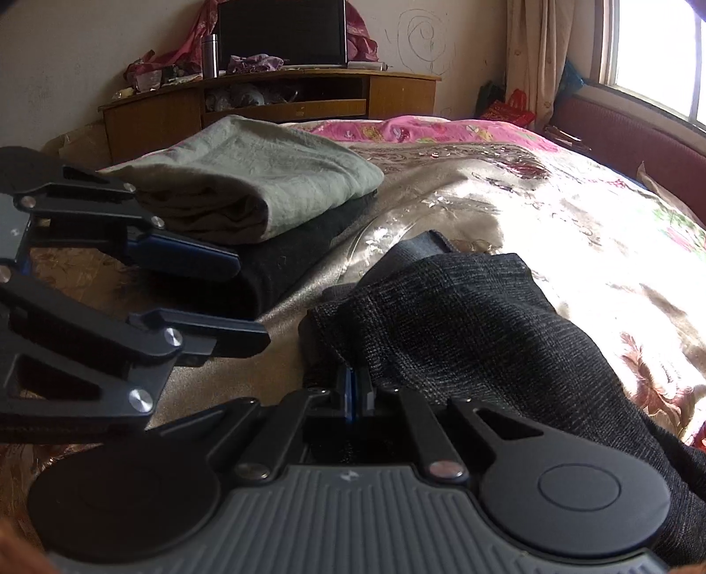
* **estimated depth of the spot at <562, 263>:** 29.5 cm.
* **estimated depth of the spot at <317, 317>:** 16.2 cm.
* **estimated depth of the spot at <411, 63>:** 160.9 cm.
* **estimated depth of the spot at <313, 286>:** 23.0 cm.
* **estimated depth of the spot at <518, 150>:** 68.3 cm.
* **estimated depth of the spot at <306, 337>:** 18.5 cm.
